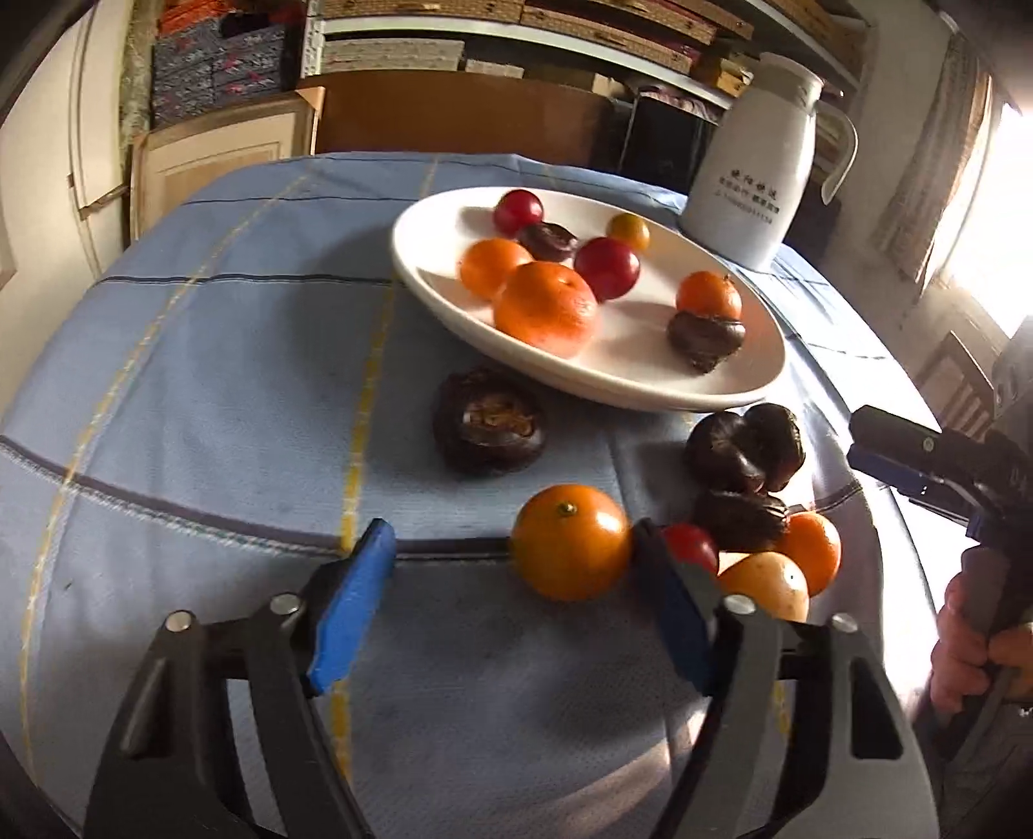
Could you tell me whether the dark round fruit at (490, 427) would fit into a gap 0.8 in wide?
no

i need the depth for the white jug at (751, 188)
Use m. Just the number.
0.34

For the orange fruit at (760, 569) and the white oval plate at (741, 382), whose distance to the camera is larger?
white oval plate

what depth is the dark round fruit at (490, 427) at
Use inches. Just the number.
5

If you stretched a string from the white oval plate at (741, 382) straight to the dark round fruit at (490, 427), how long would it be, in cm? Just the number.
15

